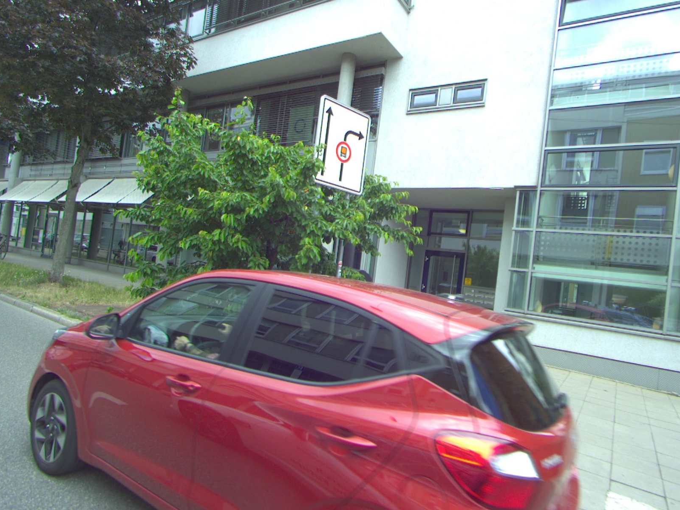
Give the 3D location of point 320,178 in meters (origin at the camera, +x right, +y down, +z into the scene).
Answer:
(-0.26, -1.00, 5.75)

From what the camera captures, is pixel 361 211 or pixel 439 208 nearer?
pixel 361 211

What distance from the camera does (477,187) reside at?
9.87m

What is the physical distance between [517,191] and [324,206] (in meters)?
6.14

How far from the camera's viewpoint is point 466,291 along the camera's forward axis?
12.4 m

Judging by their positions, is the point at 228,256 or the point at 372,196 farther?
the point at 372,196

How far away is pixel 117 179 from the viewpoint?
62.0 feet

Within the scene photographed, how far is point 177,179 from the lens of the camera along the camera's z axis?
5.98 meters

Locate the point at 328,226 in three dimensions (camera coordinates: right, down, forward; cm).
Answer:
(-16, -37, 568)

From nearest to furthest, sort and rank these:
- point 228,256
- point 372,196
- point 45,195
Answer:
1. point 228,256
2. point 372,196
3. point 45,195

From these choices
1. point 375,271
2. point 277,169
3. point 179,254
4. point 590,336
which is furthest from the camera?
point 375,271

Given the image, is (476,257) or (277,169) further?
(476,257)

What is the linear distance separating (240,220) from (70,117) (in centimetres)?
974

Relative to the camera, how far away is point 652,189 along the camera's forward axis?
7.92 metres

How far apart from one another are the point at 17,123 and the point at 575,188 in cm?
1723

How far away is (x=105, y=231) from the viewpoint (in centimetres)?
2154

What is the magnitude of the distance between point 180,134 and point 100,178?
1617 cm

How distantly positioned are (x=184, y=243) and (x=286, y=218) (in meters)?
1.47

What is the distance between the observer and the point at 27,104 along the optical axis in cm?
1378

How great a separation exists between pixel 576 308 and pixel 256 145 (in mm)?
14417

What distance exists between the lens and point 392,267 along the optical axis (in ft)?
41.9

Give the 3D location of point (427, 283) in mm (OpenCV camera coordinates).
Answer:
(2799, 884, 13282)

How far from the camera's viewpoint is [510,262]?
30.7ft
